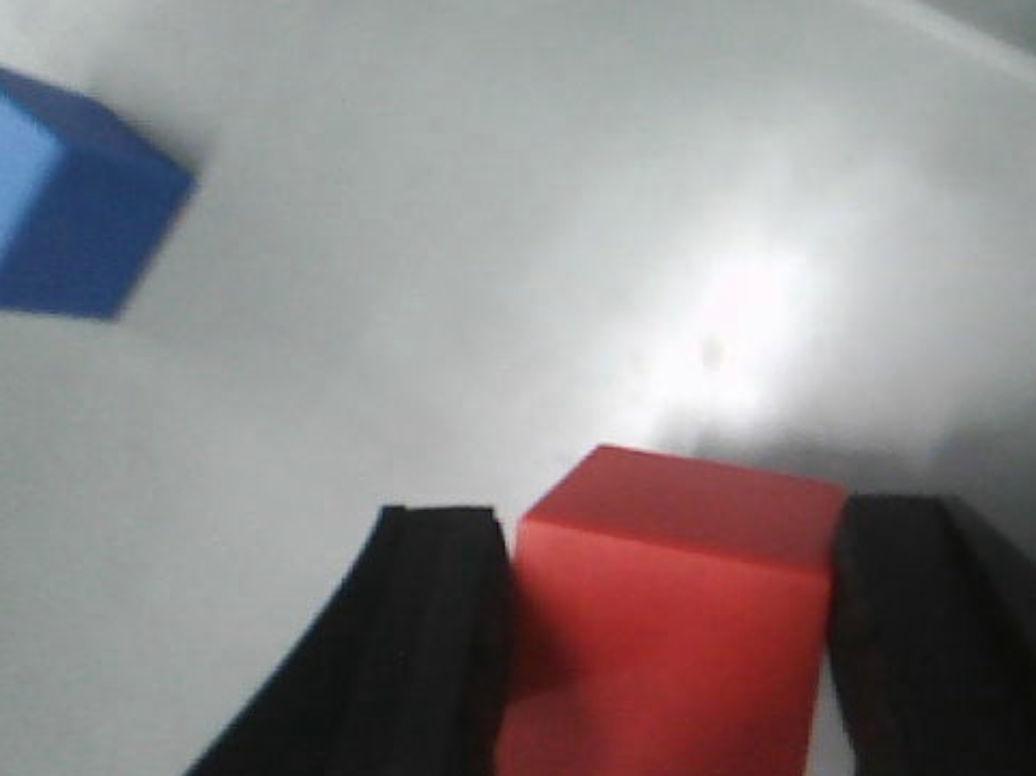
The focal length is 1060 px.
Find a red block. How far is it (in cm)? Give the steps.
Position in the image: (671, 575)
Edges: (517, 630), (817, 672)
Size in pixels = √((817 - 517)² + (672 - 630)²) = 303 px
Physical size ≈ 3.1 cm
Depth = focal length × physical size / size in pixels = 1060 × 3.1 / 303 = 10.8 cm
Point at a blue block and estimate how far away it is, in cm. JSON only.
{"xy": [82, 198], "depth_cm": 19.8}
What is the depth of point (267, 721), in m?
0.08
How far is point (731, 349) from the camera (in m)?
0.19
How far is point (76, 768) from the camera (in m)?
0.22
